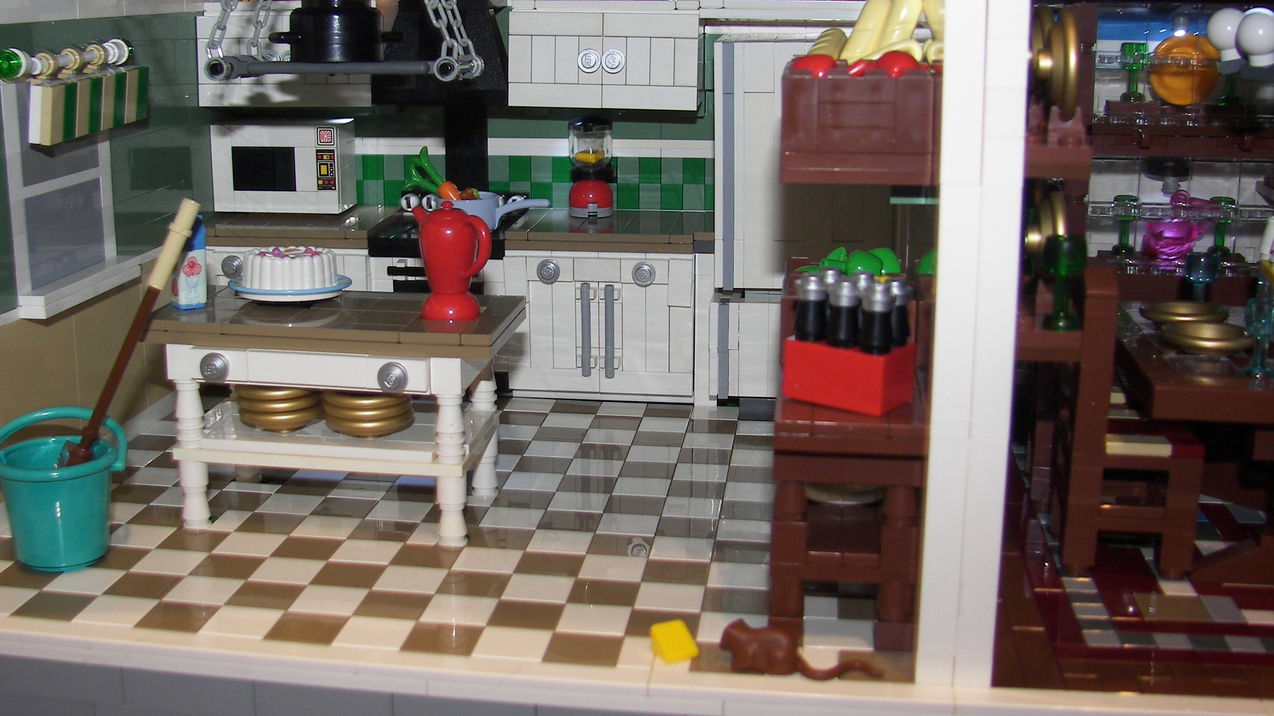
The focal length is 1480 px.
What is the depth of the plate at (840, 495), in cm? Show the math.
Opposite edges: (804, 493), (885, 496)
Physical size ≈ 1.8 cm
Apparent size = √((885 - 804)² + (496 - 493)²) = 81 px
Distance = focal length × physical size / apparent size = 1480 × 1.8 / 81 = 32.9 cm
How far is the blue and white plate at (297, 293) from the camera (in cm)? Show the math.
Opposite edges: (228, 287), (352, 282)
Physical size ≈ 3.4 cm
Apparent size = √((352 - 228)² + (287 - 282)²) = 124 px
Distance = focal length × physical size / apparent size = 1480 × 3.4 / 124 = 40.6 cm
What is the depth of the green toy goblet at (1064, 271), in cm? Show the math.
Opposite edges: (1065, 235), (1064, 331)
Physical size ≈ 2.0 cm
Apparent size = √((1065 - 1064)² + (331 - 235)²) = 96 px
Distance = focal length × physical size / apparent size = 1480 × 2.0 / 96 = 30.8 cm
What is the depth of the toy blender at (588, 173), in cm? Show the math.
Opposite edges: (590, 115), (591, 218)
Physical size ≈ 3.7 cm
Apparent size = √((591 - 590)² + (218 - 115)²) = 103 px
Distance = focal length × physical size / apparent size = 1480 × 3.7 / 103 = 53.2 cm
